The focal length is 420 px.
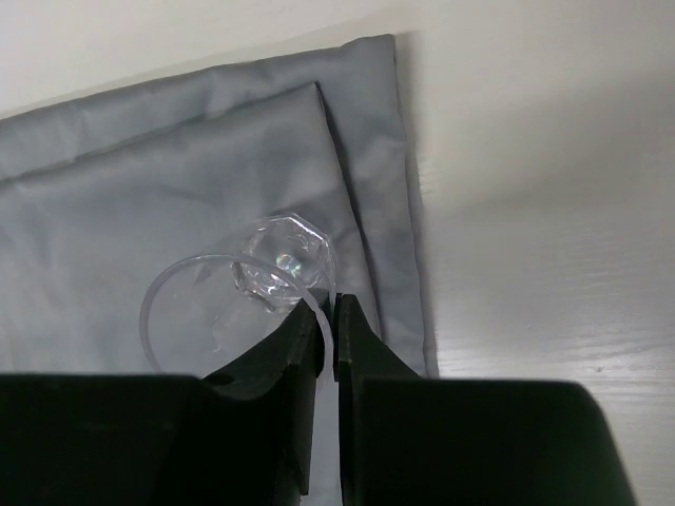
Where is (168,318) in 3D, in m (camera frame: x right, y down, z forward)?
(-0.101, 0.039, 0.232)

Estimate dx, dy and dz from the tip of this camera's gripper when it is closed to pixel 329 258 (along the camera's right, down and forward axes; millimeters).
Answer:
(-2, -15, 39)

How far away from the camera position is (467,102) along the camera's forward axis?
16.8 cm

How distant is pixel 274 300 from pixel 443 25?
0.447ft

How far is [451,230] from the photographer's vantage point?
0.599ft

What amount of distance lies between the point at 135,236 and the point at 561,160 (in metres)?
0.216

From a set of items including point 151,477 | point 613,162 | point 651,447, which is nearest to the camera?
point 151,477

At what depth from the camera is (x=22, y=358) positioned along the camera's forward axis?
29.1 cm

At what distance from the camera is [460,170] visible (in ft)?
0.575

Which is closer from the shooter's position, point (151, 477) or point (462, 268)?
point (151, 477)

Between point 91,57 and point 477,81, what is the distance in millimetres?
195

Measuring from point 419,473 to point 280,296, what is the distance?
0.164 meters

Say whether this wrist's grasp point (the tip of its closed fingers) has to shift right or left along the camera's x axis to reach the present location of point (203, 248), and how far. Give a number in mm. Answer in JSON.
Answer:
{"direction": "left", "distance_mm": 70}

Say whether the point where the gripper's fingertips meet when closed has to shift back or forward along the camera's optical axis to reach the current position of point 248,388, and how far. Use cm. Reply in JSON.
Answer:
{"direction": "back", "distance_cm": 8.1}

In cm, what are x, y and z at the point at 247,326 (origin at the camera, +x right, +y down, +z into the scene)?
(-4.9, 3.7, 20.2)

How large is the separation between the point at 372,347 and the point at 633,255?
0.426 ft

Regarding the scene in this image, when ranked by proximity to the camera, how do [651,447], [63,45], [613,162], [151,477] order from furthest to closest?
[63,45] > [651,447] > [613,162] > [151,477]

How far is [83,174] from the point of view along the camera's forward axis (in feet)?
0.754

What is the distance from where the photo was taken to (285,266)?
189 mm

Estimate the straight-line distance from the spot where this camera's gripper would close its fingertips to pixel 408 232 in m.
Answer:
0.055

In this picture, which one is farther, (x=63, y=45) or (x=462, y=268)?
(x=63, y=45)

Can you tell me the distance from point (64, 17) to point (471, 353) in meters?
0.267

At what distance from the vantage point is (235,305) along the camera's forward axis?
204mm

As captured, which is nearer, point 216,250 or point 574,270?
point 574,270

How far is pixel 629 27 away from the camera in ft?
0.479

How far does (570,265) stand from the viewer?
172 mm

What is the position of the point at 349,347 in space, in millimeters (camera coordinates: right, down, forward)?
(1, 22, 94)
